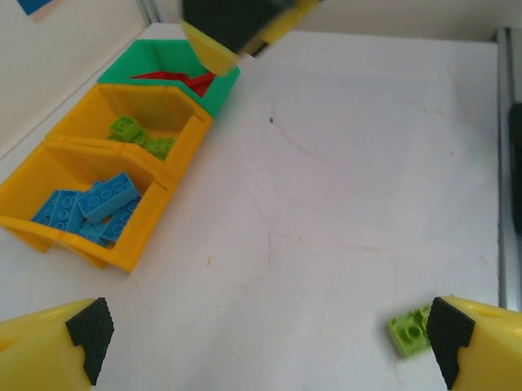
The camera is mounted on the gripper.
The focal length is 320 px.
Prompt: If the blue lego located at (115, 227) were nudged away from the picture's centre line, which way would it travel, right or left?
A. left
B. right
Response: A. left

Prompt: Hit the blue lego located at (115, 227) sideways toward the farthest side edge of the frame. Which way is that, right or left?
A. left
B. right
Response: B. right

